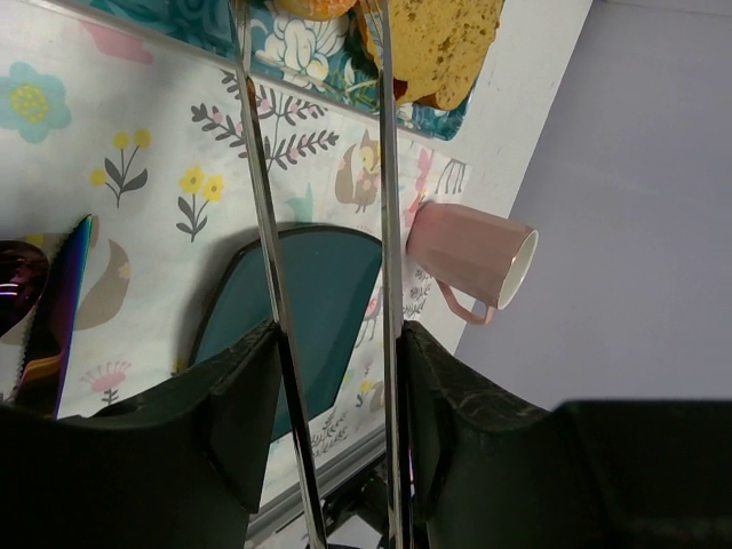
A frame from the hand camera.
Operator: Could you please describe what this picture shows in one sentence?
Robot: A gripper with two long metal fingers reaches over a table covered with an animal-and-flower print, where there are a dark green plate or board, a pink cup on its side, a shiny iridescent knife and a patterned tray holding food.
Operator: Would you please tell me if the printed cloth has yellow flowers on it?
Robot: Yes, it does.
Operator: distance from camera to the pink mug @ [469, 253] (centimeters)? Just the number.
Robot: 41.2
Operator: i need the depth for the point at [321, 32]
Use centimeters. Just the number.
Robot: 25.3
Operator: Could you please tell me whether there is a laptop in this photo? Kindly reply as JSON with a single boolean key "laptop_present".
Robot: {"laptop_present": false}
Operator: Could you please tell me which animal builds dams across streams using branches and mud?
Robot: The beaver.
